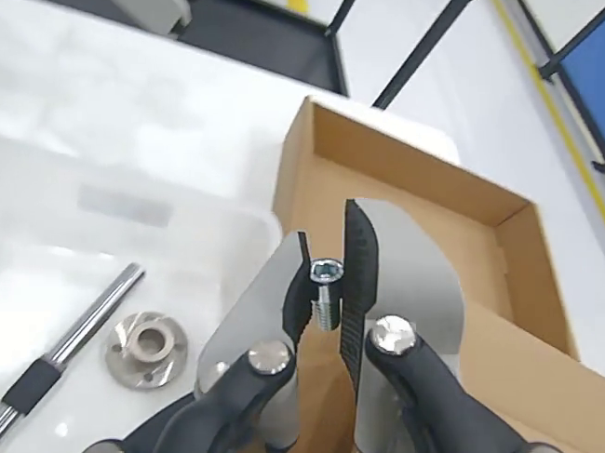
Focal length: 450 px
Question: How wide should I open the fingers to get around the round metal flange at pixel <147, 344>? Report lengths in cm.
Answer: 5.2 cm.

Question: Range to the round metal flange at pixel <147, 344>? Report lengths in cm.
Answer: 30.7 cm.

